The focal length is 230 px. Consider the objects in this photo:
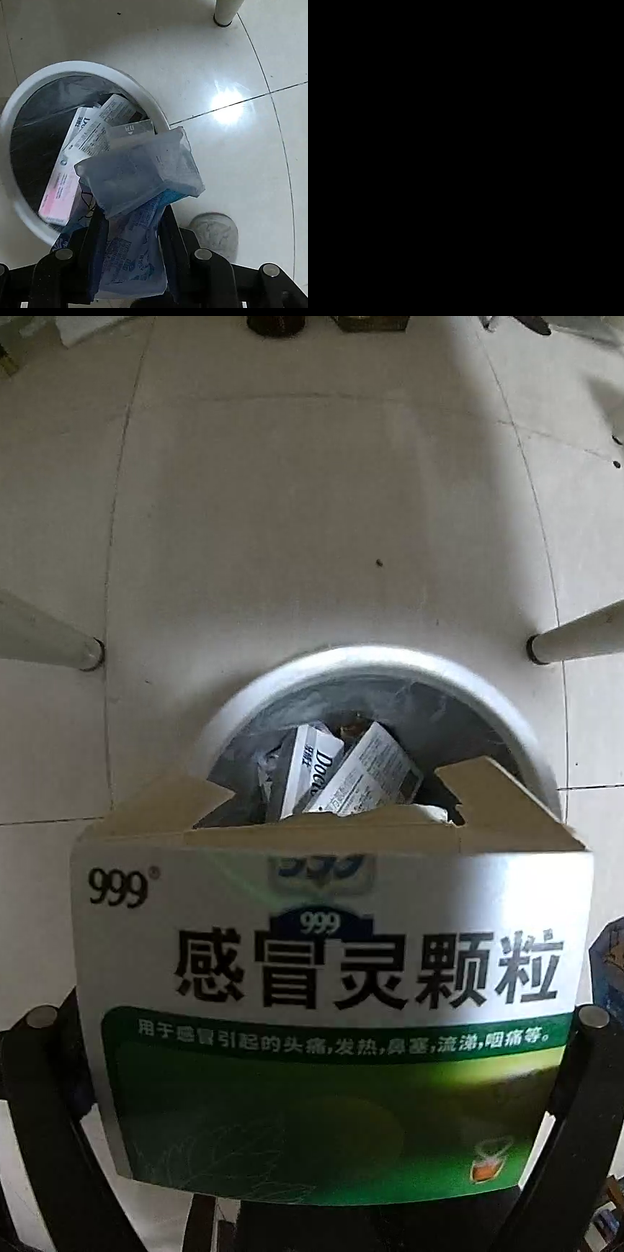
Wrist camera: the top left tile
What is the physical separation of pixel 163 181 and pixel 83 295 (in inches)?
2.46

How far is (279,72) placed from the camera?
1.416 feet

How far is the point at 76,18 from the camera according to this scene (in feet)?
1.536

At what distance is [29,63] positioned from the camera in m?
0.511

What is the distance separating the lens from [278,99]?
445mm

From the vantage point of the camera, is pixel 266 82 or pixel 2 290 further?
pixel 266 82

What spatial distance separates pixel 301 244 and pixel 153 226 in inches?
24.20

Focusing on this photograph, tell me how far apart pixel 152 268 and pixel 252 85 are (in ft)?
1.510

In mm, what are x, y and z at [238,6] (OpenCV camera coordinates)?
(158, -261, 325)

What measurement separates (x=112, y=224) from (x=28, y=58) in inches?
23.23

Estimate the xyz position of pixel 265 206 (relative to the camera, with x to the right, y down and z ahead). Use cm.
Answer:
(27.7, 12.7, 49.8)

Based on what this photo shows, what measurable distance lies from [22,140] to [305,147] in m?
0.582

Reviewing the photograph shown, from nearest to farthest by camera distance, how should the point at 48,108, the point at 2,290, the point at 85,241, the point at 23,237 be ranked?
the point at 2,290, the point at 85,241, the point at 48,108, the point at 23,237

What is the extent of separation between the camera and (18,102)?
0.847 feet

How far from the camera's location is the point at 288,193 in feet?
1.585

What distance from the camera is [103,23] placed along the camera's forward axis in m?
0.464

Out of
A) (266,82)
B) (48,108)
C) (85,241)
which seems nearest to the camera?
(85,241)

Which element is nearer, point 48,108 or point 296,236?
point 48,108

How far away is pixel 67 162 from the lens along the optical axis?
0.301 m

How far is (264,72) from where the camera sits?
438mm

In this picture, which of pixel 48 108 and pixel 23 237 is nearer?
pixel 48 108

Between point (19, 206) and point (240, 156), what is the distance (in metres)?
0.446

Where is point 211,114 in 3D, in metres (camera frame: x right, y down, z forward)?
(0.125, -0.085, 0.477)
